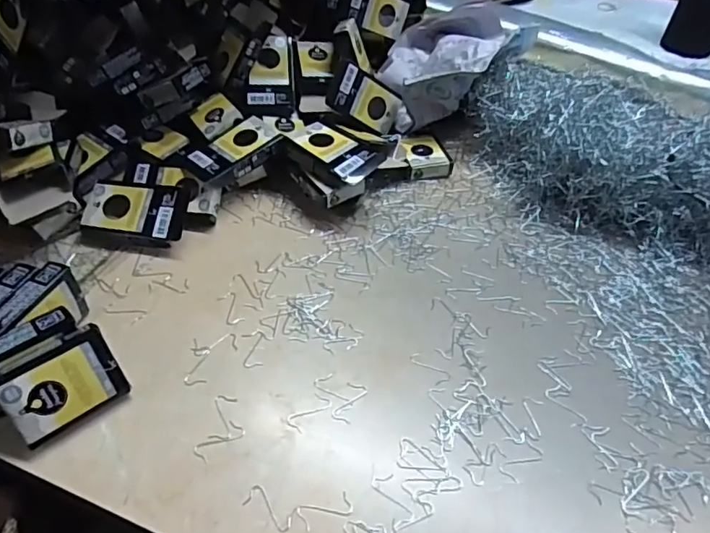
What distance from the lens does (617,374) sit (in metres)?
0.44

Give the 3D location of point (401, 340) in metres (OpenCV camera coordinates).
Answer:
(0.039, 0.063, 0.448)

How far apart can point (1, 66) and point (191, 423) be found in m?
0.37

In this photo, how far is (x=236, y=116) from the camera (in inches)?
22.41

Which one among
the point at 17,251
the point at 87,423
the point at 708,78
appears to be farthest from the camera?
the point at 708,78

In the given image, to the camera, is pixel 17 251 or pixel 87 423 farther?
pixel 17 251

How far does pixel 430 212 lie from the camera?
56.7 cm

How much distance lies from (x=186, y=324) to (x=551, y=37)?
0.65m

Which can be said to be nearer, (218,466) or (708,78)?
(218,466)

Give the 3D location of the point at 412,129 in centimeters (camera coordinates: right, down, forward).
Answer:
(6.8, -16.2, 62.4)

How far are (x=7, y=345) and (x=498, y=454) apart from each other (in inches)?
13.82

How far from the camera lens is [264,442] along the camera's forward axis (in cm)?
37.9

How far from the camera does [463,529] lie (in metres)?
0.34

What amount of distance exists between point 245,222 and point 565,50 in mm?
529

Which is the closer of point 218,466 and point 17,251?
point 218,466

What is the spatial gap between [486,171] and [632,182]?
6.20 inches

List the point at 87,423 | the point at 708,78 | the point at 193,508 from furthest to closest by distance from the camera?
the point at 708,78 > the point at 87,423 > the point at 193,508

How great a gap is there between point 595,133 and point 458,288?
0.21 m

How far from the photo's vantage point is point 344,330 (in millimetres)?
453

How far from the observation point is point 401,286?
491 mm

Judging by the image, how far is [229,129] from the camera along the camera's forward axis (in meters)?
0.56

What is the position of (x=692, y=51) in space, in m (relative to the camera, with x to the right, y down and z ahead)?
(0.571, -0.363, 0.898)

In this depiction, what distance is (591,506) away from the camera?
0.36 meters
